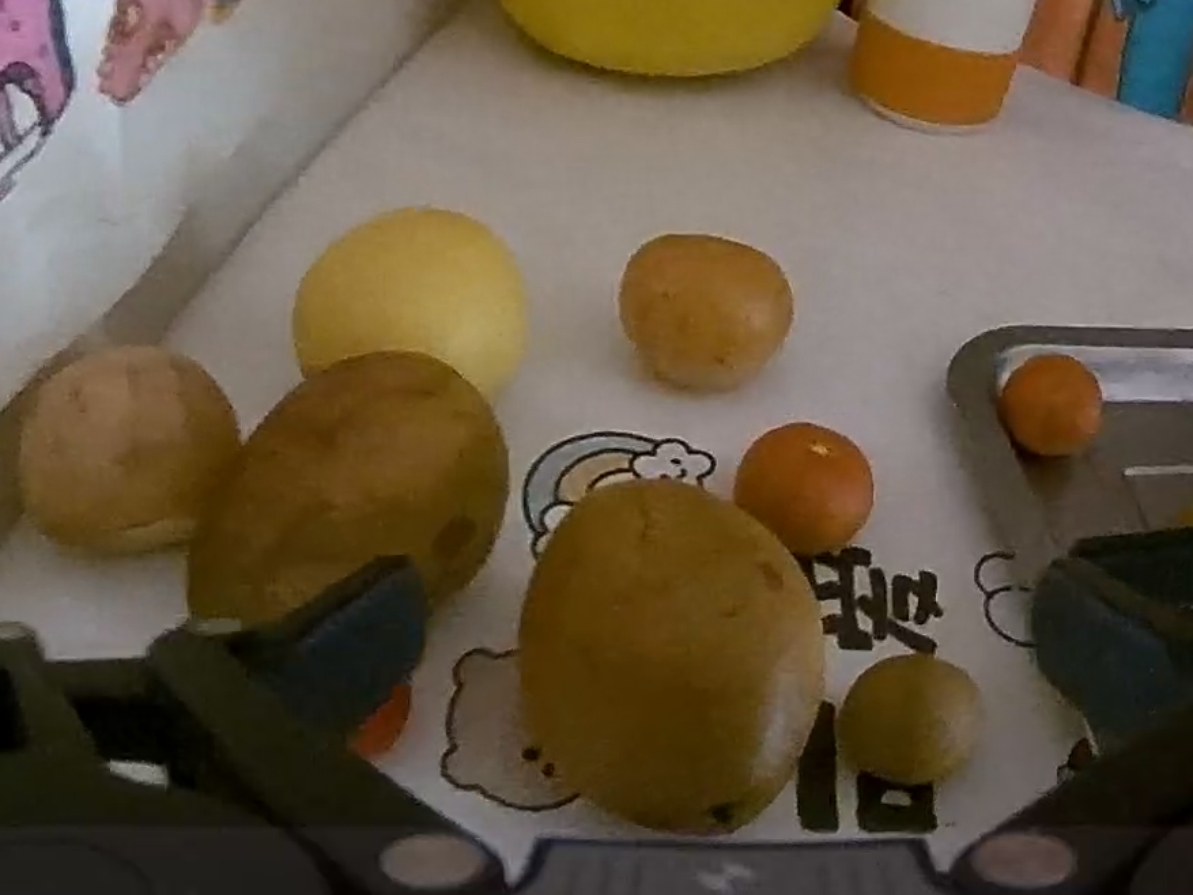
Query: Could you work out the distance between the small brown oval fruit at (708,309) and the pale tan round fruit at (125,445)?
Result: 148 mm
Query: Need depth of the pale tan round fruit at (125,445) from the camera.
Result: 172 mm
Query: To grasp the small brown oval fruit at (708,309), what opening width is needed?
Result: 47 mm
